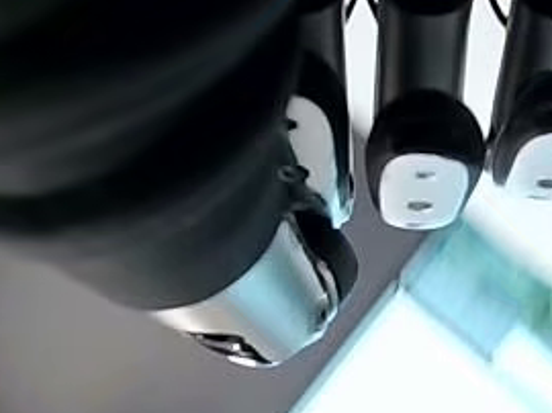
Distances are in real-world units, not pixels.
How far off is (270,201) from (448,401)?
5.615 feet

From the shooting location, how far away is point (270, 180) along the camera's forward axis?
84mm

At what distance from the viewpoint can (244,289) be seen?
9.7 cm

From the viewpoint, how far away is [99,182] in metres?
0.068

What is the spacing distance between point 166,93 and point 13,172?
1.7 centimetres

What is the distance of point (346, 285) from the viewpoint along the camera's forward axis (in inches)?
5.44

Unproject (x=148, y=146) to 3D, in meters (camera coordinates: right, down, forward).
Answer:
(-0.012, -0.006, 0.065)

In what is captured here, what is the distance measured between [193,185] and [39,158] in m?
0.015

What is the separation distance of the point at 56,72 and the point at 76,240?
0.021m

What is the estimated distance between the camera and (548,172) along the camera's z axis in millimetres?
115

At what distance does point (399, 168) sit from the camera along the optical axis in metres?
0.118

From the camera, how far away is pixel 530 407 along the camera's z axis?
1.557 metres

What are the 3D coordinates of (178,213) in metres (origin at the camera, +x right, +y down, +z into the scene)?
(-0.011, 0.001, 0.072)

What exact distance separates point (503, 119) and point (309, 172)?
3.9 centimetres

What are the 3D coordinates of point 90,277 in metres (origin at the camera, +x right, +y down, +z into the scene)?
(-0.023, 0.009, 0.083)

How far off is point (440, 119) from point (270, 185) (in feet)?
0.152

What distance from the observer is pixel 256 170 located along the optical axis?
0.077 metres

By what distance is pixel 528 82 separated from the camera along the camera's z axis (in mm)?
113
